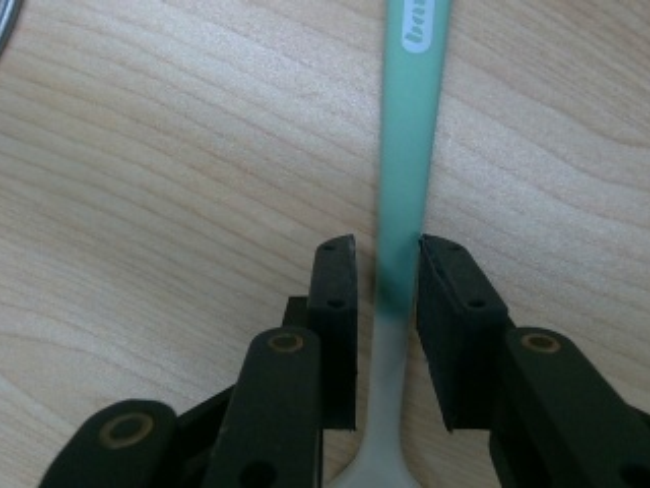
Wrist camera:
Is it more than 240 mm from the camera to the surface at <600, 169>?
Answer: no
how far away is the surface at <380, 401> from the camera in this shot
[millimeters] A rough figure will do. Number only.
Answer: 101
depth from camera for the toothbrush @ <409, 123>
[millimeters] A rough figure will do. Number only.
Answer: 92
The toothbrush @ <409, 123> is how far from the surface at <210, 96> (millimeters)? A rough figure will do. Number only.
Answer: 54
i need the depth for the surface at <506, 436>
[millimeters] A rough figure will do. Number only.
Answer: 68
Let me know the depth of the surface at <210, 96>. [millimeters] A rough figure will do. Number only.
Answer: 115
